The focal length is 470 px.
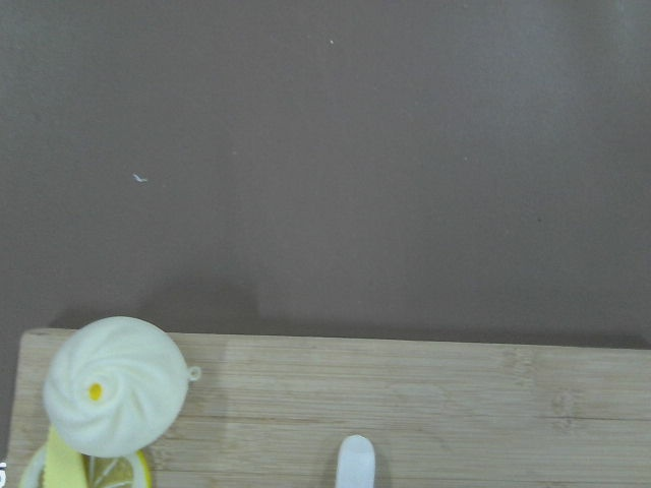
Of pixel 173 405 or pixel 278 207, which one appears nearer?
pixel 173 405

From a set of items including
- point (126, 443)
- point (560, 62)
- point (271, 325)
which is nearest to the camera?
point (126, 443)

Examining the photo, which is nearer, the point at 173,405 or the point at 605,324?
the point at 173,405

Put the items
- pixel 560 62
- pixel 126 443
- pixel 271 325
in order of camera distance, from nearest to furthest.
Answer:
pixel 126 443 → pixel 271 325 → pixel 560 62

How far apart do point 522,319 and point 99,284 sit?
225 mm

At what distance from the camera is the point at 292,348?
23.3 centimetres

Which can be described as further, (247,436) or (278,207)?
(278,207)

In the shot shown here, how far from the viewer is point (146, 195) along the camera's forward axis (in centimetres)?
25.3

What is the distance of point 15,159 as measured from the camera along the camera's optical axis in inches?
9.94

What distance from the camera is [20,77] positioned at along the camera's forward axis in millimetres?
258

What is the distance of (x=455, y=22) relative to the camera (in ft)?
0.90

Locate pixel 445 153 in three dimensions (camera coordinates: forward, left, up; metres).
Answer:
(0.264, -0.066, 0.052)

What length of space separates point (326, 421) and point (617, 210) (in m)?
0.20

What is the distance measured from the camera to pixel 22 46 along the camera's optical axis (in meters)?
0.26

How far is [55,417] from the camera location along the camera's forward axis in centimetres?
19.2

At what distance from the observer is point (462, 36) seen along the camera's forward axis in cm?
27.3

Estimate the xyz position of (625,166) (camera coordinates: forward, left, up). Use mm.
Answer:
(268, -170, 46)

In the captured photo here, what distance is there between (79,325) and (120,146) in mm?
97

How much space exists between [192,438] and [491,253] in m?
0.18

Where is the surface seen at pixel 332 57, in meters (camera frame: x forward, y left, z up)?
(0.268, -0.003, 0.107)

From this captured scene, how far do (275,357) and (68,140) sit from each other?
0.529 feet

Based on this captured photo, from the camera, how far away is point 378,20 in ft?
0.89

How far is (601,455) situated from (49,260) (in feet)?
0.97
